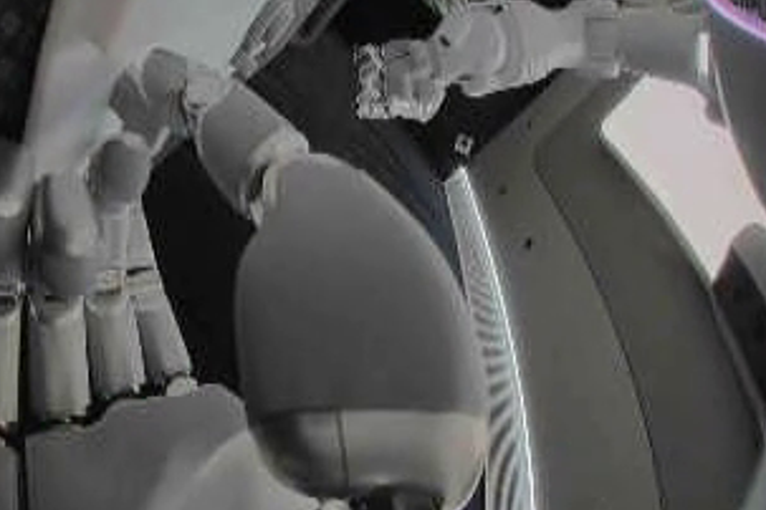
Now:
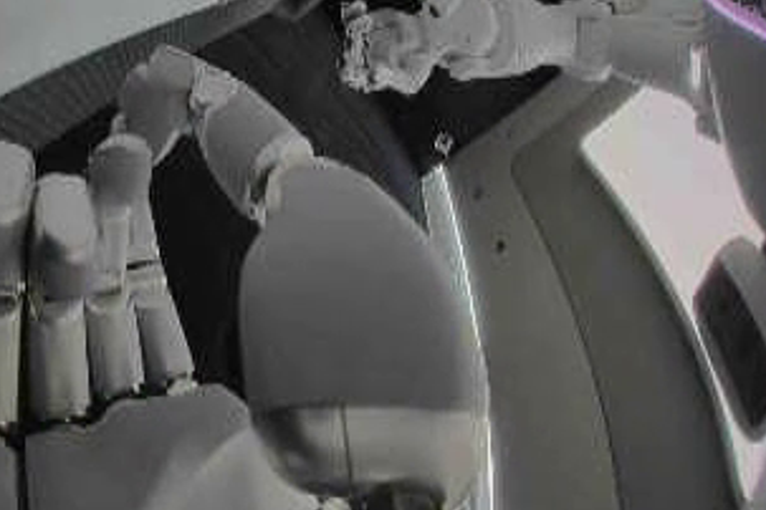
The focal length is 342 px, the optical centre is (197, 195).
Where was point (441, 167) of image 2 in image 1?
[462, 169]
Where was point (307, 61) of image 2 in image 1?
[322, 83]
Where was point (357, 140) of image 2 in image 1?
[378, 154]
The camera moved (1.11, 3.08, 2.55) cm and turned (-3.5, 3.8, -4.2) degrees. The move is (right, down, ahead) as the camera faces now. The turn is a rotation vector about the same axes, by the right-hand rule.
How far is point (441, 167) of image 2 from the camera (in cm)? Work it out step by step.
Match in image 1: (462, 169)
Lens distortion: too large to triangulate
Estimated depth ≈ 302.9 cm
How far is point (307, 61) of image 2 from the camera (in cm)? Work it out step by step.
Match in image 1: (322, 83)
Lens distortion: too large to triangulate
Estimated depth ≈ 185.2 cm
